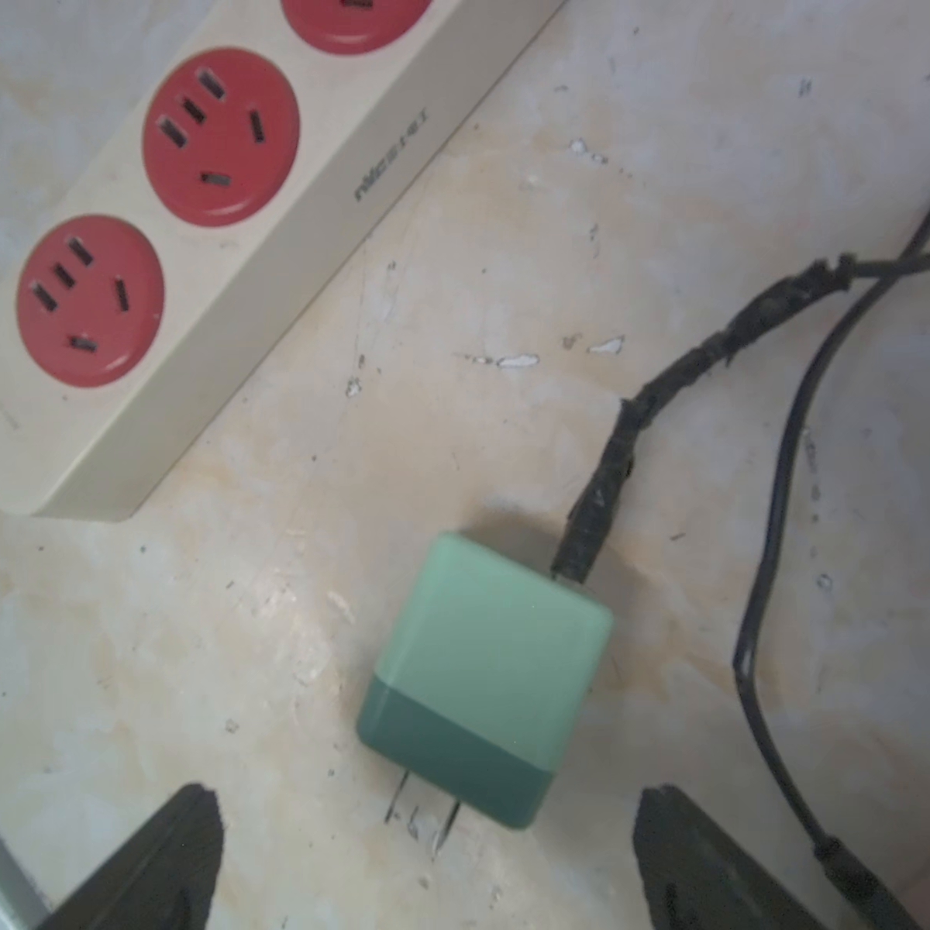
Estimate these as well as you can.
How wide must the gripper open to fit around the mint-green cube-shaped charger plug?
I'd estimate 38 millimeters.

What's the distance to the power strip located at <99, 359> from the camera position?
The power strip located at <99, 359> sits about 117 millimeters away.

